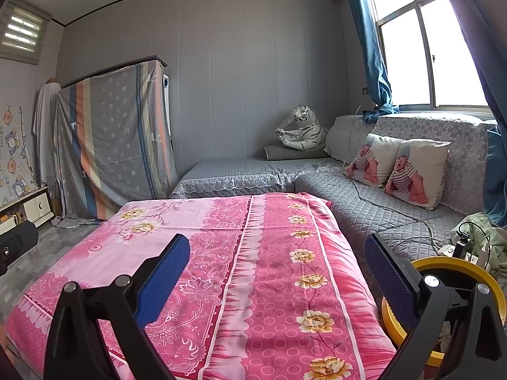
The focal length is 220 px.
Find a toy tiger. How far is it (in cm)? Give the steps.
Pixel: (308, 134)
Edges: (286, 117), (322, 148)
Apparent size = sqrt((322 - 286)^2 + (148 - 117)^2) = 48 px
Actual size ≈ 54.3 cm
Depth = focal length * actual size / apparent size = 220 * 54.3 / 48 = 248.9 cm
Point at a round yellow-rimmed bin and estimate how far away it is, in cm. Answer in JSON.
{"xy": [435, 264], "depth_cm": 34.8}
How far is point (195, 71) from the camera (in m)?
2.256
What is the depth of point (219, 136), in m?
2.485
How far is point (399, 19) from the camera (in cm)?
156.0
